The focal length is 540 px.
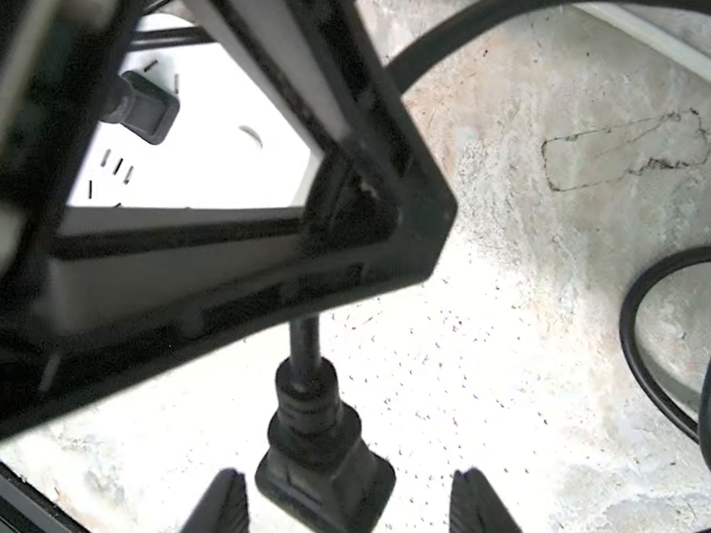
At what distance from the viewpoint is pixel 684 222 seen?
0.198m

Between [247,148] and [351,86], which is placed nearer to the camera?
[351,86]

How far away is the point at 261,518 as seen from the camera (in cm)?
24.6

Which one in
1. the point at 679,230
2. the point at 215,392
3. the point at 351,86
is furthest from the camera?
the point at 215,392

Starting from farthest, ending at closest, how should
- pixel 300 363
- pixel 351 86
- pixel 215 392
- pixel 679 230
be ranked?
pixel 215 392
pixel 679 230
pixel 300 363
pixel 351 86

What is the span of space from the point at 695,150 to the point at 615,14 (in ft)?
0.175

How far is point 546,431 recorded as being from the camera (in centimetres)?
21.6

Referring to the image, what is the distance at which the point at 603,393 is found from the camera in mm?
210

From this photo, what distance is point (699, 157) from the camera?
0.636 ft

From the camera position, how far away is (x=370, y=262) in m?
0.083

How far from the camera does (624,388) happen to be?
208 millimetres

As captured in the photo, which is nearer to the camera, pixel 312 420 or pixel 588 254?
pixel 312 420

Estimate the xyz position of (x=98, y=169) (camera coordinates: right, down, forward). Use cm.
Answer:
(-10.4, -3.7, 21.4)

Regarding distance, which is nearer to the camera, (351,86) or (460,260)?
(351,86)

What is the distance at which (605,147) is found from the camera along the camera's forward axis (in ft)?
0.656

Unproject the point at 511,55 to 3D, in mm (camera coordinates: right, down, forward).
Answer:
(60, -76, 203)

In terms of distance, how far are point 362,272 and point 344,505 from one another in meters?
0.053

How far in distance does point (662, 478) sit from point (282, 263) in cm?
19.4

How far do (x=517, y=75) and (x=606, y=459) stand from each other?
0.136 metres

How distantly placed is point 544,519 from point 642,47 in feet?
0.546

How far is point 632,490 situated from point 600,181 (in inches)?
4.11

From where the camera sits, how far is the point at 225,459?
247 millimetres

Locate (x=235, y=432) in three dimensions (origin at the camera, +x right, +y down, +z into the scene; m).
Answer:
(-0.052, 0.065, 0.245)
